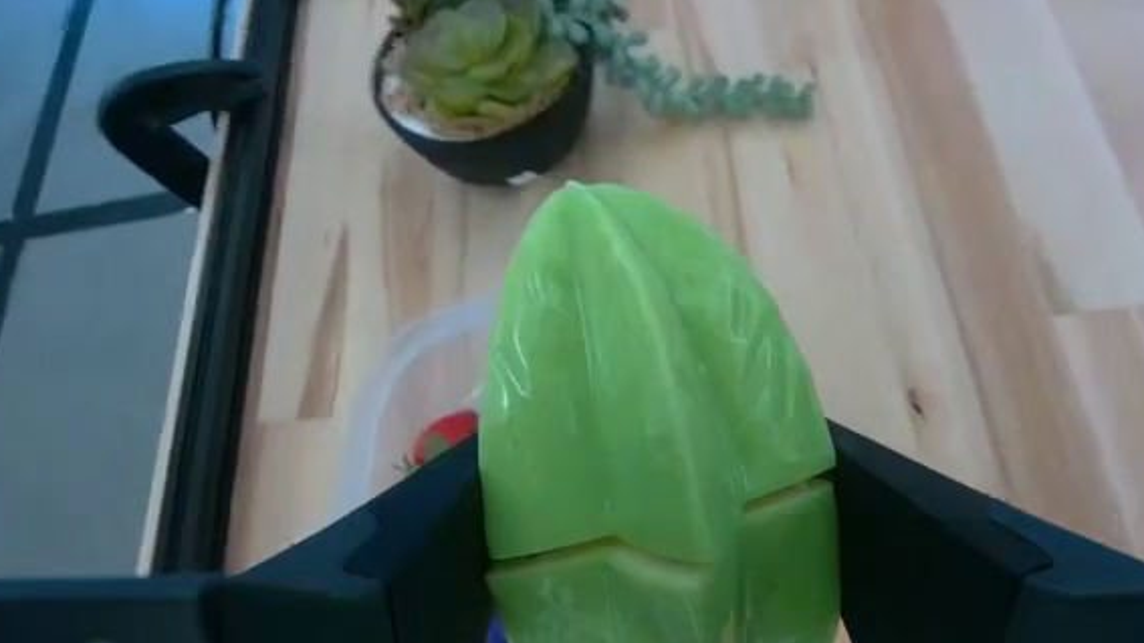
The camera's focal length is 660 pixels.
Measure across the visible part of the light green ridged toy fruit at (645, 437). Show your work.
True size ≈ 4.7 cm
Endpoints: (481, 437), (828, 437)
Size in pixels = 828 − 481 = 347 px
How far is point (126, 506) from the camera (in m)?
1.277
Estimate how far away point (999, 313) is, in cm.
26.0
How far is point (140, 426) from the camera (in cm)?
133.4
